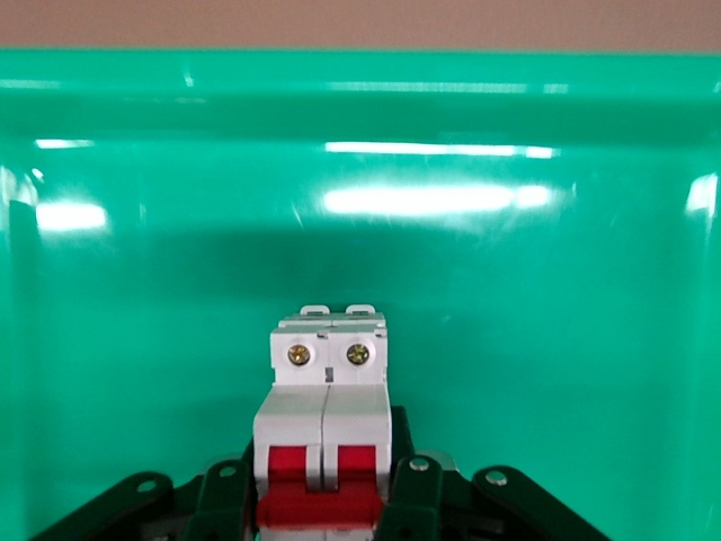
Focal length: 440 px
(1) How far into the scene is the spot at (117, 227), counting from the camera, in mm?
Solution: Approximately 174 mm
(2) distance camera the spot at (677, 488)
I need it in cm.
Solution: Approximately 17.9 cm
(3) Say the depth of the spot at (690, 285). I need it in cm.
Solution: Approximately 17.0 cm
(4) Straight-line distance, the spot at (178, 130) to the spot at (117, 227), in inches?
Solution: Approximately 1.8 in
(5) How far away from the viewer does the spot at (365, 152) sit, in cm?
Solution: Approximately 16.8 cm
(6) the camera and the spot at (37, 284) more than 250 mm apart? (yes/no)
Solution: No
